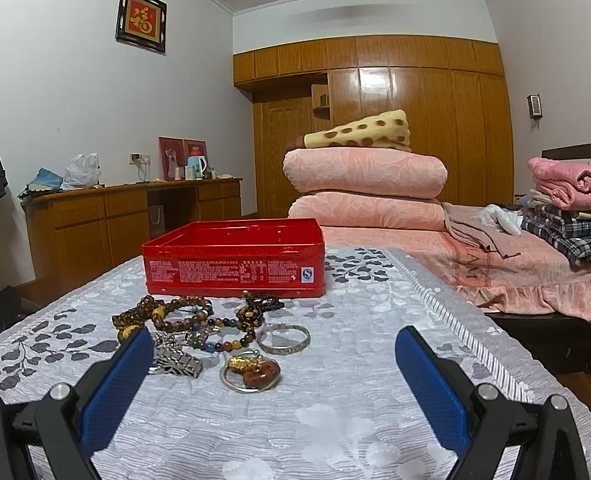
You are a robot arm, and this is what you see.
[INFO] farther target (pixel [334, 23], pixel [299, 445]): Pixel [334, 23]
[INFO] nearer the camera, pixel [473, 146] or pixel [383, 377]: Pixel [383, 377]
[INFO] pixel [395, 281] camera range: 0.4 m
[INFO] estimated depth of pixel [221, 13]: 3.2 m
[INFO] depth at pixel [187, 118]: 2.9 m
